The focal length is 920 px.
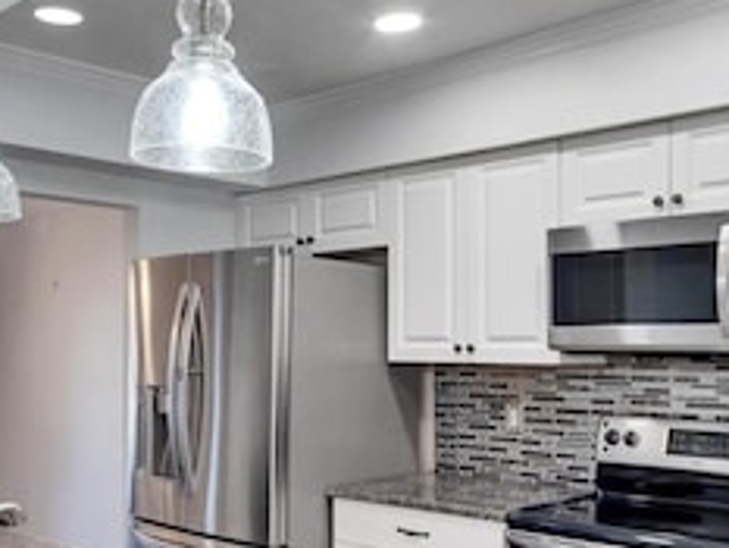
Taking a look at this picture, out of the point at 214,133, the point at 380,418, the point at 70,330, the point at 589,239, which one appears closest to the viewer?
the point at 214,133

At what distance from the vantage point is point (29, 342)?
4702mm

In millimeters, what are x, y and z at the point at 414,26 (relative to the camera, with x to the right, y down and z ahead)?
(146, -759, 2941)

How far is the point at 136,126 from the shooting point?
1.41 metres

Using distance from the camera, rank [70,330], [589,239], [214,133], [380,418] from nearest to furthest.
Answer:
[214,133], [589,239], [380,418], [70,330]

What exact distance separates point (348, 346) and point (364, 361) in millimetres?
109

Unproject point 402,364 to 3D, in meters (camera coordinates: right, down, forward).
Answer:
(0.14, 0.37, 3.62)

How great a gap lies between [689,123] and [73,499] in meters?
3.12

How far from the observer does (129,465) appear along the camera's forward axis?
3.51 meters

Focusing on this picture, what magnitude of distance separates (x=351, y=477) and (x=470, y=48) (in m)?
1.55

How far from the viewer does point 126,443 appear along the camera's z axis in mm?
3568

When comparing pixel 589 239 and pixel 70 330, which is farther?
pixel 70 330

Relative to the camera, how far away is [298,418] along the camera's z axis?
3109mm

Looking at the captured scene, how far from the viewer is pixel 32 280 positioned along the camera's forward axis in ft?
15.7

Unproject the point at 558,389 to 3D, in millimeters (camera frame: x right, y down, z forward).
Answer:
(691, 427, 3332)

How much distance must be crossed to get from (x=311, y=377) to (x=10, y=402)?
7.64 feet

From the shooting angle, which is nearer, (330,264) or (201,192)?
(330,264)

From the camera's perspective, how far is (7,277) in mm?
4960

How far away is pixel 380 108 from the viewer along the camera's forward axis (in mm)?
3502

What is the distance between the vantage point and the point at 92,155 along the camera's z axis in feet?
10.9

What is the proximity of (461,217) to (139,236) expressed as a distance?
4.48 feet

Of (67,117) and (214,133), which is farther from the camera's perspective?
(67,117)

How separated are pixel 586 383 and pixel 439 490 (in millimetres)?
641
